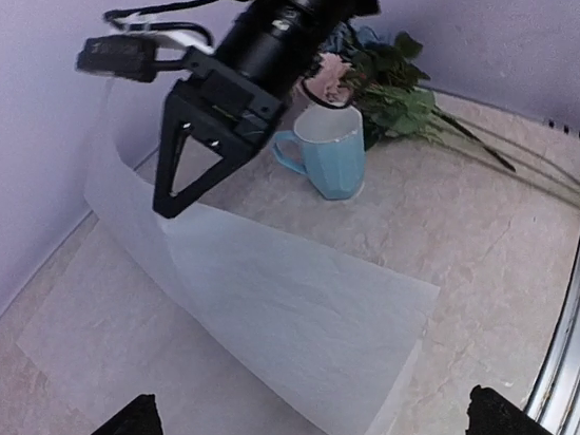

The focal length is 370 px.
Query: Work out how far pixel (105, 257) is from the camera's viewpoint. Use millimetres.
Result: 536
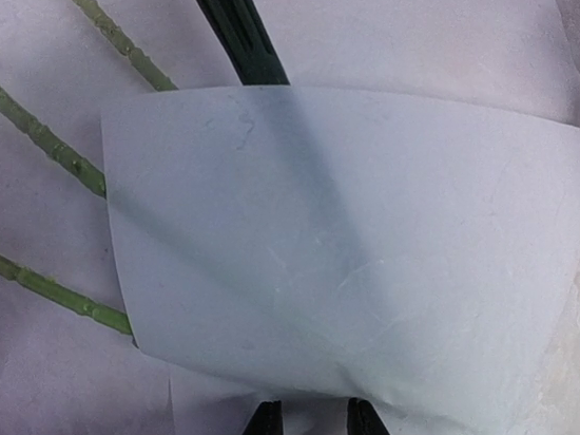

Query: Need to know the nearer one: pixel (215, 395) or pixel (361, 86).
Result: pixel (215, 395)
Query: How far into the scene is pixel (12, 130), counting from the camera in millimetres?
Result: 88
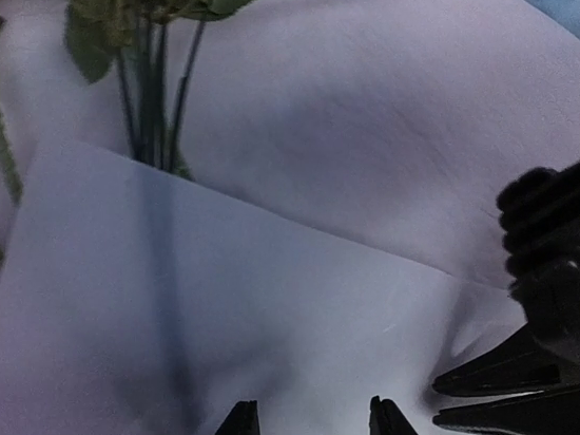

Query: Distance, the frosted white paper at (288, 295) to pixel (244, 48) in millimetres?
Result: 115
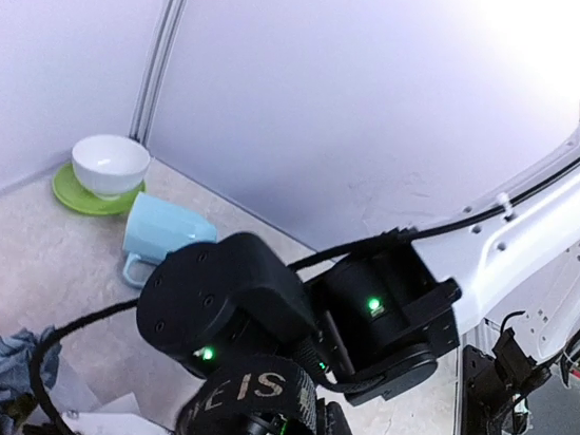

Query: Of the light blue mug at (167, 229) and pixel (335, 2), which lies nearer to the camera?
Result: light blue mug at (167, 229)
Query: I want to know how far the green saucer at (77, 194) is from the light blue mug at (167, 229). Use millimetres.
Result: 183
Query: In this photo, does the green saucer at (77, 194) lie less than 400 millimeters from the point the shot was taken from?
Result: no
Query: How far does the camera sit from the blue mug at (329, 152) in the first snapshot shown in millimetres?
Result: 424
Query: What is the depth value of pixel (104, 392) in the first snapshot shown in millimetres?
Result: 389
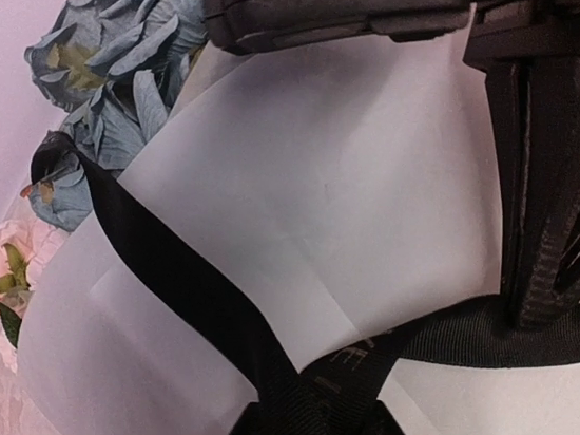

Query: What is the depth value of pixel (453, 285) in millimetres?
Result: 110
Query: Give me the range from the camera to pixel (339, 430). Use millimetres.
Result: 85
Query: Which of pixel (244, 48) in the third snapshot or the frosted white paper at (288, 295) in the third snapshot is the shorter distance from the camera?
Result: frosted white paper at (288, 295) in the third snapshot
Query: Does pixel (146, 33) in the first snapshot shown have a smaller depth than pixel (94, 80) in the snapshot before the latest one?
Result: yes
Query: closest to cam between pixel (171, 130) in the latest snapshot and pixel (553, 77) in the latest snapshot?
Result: pixel (553, 77) in the latest snapshot
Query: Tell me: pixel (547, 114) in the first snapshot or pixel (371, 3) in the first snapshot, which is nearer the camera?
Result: pixel (371, 3) in the first snapshot
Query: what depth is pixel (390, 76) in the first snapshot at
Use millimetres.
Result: 571
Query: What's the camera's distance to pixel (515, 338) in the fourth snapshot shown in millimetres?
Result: 383
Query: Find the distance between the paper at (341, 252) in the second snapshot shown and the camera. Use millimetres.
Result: 104
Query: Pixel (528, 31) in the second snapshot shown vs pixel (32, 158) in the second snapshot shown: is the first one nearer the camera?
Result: no
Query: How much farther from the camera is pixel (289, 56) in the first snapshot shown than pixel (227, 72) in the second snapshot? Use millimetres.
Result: 111
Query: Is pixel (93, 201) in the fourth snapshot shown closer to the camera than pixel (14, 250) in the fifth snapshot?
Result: no
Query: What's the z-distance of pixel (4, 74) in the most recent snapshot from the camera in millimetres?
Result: 314
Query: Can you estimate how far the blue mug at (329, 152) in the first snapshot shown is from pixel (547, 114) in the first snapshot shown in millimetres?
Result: 480
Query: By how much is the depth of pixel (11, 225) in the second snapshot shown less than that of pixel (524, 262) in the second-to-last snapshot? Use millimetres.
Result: 93
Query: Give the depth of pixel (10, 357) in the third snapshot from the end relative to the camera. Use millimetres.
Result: 109
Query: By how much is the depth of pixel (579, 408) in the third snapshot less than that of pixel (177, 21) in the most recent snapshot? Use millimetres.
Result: 41
